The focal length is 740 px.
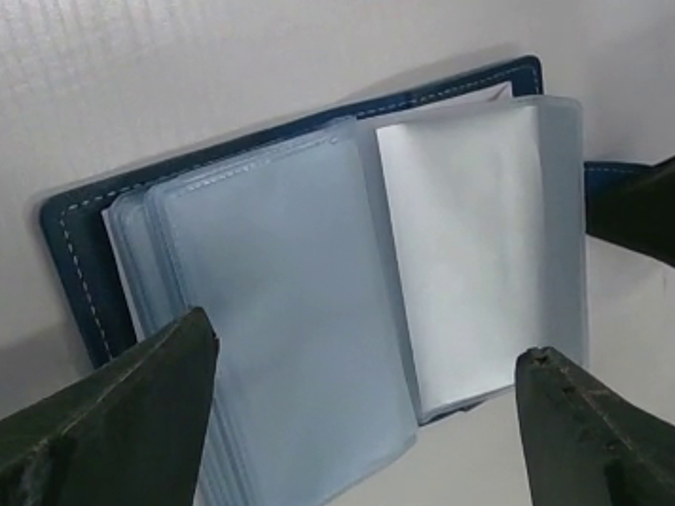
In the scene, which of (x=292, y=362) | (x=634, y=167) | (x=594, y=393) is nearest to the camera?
(x=594, y=393)

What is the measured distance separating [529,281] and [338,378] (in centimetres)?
7.3

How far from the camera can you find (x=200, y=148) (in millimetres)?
180

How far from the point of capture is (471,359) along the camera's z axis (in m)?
0.229

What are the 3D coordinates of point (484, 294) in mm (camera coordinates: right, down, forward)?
(46, 13, 228)

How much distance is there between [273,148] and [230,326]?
1.74 inches

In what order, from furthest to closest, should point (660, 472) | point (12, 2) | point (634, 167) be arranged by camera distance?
point (634, 167), point (12, 2), point (660, 472)

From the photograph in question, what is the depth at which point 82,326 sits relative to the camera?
6.58 inches

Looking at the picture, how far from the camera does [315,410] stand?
19.6cm

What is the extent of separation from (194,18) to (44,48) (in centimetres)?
3.5

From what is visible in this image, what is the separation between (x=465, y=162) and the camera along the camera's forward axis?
0.697 ft

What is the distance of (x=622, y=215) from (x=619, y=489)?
0.183 meters

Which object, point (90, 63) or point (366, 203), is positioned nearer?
point (90, 63)

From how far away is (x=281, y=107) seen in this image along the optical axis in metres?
0.192

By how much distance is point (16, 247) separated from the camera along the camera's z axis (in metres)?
0.157

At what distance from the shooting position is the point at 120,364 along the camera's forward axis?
0.416 feet

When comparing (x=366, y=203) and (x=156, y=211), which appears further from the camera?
(x=366, y=203)

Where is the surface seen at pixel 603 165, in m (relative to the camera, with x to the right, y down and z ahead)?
(0.094, -0.031, 0.255)

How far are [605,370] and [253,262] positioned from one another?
0.193 meters

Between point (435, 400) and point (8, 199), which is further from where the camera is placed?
point (435, 400)

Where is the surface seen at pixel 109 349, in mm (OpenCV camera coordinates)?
(-51, 22, 171)

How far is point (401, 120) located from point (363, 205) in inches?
1.07

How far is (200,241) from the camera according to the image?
0.563 ft
